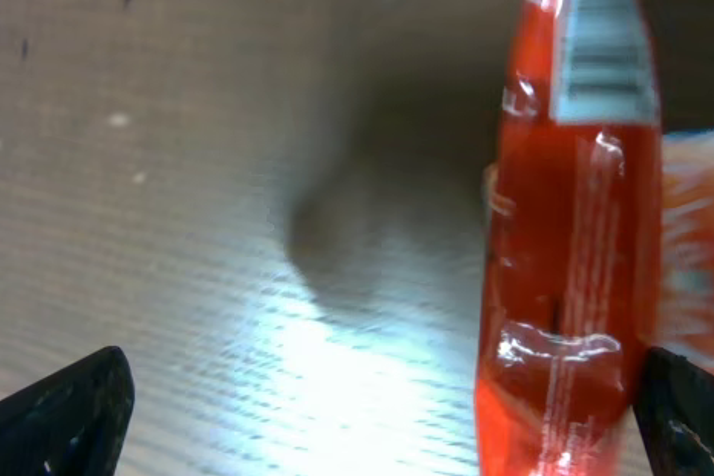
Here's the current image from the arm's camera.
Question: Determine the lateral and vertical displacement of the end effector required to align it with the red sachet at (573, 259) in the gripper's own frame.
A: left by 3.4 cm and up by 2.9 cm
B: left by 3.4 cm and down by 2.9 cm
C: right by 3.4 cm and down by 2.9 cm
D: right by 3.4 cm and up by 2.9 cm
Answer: D

